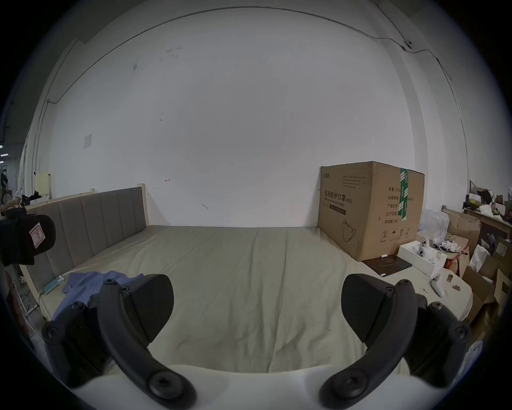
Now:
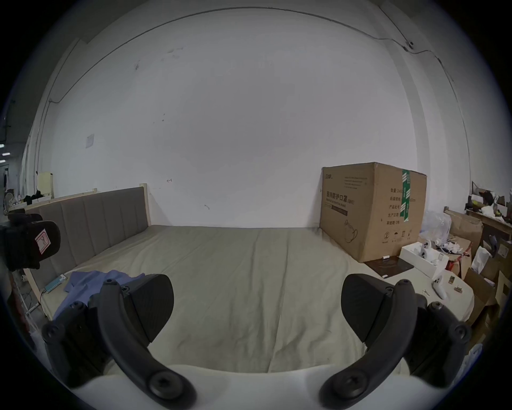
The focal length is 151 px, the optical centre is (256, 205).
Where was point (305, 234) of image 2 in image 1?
[303, 233]
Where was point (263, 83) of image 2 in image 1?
[261, 83]
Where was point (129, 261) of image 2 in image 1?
[127, 262]
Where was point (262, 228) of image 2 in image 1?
[260, 228]
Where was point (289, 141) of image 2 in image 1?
[287, 140]
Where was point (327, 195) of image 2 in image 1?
[325, 194]
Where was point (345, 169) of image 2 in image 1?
[343, 168]
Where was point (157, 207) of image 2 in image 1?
[155, 207]
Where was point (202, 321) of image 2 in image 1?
[202, 321]
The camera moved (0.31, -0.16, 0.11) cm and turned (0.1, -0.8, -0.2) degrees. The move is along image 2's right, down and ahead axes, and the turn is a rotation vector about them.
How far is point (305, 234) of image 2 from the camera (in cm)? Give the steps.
Same point in image 1: (303, 233)
Lens distortion: small
Corrected for the turn = (303, 233) rotated by (-0.1, 0.8, 0.2) degrees = (305, 234)
Shift in x = 305 − 305 = 0 px, too small to triangulate
Depth ≈ 102.4 cm
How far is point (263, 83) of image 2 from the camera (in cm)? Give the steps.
Same point in image 1: (261, 83)
Lens distortion: too large to triangulate
Depth ≈ 97.3 cm
